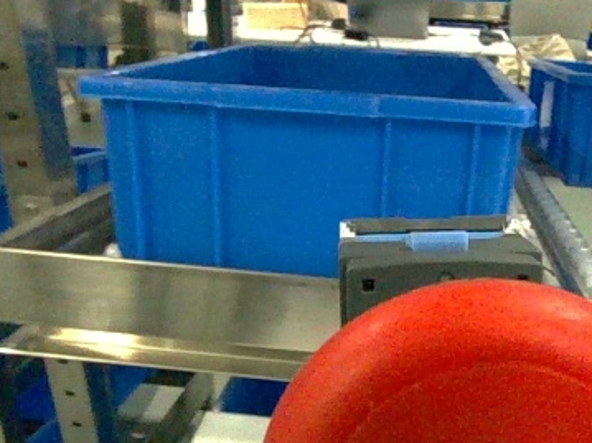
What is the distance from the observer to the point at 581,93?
919 mm

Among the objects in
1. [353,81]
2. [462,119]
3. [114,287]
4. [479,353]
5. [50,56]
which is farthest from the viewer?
[353,81]

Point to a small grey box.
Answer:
[436,259]

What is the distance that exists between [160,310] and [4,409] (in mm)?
389

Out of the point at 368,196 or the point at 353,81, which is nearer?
the point at 368,196

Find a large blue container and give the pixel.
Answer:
(305, 155)

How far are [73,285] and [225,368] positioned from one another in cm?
14.4

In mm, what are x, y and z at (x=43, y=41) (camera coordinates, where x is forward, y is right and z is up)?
(700, -248, 179)

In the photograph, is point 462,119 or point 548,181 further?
point 548,181

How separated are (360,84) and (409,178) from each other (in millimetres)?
469

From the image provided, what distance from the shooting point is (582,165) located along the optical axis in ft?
3.142

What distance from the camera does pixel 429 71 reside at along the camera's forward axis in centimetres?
91.5

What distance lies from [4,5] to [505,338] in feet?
2.261

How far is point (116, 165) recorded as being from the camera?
0.558 meters

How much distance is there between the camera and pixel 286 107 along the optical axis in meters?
0.490

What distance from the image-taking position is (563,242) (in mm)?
733

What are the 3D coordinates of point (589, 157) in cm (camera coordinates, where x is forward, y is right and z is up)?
(95.0, 43.9, 9.7)

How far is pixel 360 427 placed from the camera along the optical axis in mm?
65

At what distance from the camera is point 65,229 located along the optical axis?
26.74 inches
